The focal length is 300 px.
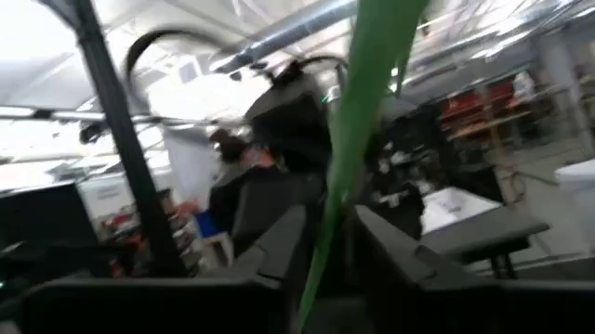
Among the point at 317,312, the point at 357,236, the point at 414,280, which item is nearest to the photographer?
the point at 414,280

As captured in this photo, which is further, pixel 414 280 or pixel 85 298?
pixel 414 280

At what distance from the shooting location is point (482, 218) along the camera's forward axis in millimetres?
854

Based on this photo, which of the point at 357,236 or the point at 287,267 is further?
the point at 357,236

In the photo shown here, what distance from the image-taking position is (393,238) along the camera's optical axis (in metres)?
0.077

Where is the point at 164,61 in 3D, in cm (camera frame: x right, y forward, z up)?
(-158.7, 350.5, 125.8)

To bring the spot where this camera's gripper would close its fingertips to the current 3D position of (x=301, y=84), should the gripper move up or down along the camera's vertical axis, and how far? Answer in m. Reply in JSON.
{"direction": "up", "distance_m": 0.077}

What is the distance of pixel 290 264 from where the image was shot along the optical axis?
0.221ft

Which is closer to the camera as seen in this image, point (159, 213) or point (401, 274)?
point (401, 274)

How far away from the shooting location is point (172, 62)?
3.509 m

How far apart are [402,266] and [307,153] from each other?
123 millimetres

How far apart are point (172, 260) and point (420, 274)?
0.520 m

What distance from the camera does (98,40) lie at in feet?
1.604

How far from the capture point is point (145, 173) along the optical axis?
0.502 meters

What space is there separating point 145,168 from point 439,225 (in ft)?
2.620

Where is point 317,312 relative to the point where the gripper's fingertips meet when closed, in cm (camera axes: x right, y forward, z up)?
(-0.1, 5.8, -6.1)

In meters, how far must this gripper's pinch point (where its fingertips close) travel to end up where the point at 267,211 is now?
0.065

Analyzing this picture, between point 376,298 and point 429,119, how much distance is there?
1.137 metres

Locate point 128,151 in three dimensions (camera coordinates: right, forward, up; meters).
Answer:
(-0.281, 0.493, 0.029)

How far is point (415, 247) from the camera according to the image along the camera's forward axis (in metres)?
0.073

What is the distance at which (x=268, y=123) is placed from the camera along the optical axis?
0.706 ft

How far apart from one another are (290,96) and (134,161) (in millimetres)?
394

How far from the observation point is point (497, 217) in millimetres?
826

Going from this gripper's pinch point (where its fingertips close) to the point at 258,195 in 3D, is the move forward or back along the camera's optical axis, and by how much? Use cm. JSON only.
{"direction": "forward", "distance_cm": 6.6}

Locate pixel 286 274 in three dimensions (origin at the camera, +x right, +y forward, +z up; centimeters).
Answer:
(-0.3, 6.3, -2.2)

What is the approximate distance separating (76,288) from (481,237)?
2.879 ft

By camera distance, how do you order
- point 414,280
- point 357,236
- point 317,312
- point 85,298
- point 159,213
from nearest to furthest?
1. point 85,298
2. point 414,280
3. point 357,236
4. point 317,312
5. point 159,213
